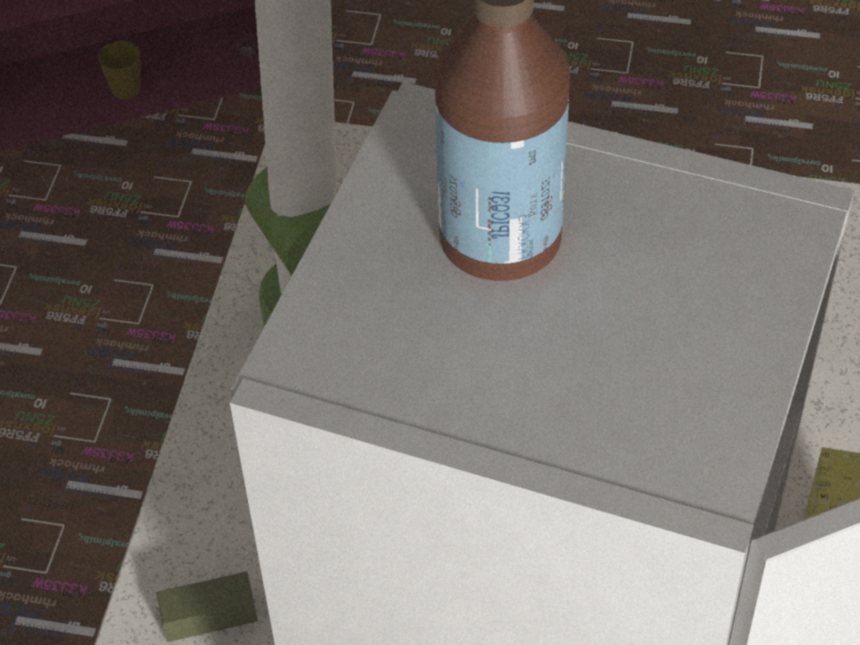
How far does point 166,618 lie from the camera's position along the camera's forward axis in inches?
57.83

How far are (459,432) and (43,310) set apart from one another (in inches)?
83.51

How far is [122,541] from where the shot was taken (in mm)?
2665

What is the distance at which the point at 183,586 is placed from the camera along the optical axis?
148.7 cm

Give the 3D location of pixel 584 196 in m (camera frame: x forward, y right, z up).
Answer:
(1.028, 0.088, 0.072)

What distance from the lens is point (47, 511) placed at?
270.1 centimetres

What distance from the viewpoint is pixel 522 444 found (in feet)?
3.023

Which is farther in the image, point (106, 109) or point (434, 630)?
point (106, 109)

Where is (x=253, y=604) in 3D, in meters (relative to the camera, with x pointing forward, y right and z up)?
(1.476, -0.145, -0.230)

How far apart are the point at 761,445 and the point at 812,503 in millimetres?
458

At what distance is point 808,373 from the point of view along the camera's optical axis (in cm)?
113.3

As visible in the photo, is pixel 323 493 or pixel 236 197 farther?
pixel 236 197

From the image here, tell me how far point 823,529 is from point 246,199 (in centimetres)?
83.3

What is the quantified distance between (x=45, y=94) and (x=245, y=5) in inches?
16.19

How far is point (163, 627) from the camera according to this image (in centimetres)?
146.8

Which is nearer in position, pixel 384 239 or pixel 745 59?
pixel 384 239

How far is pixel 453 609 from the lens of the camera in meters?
1.025
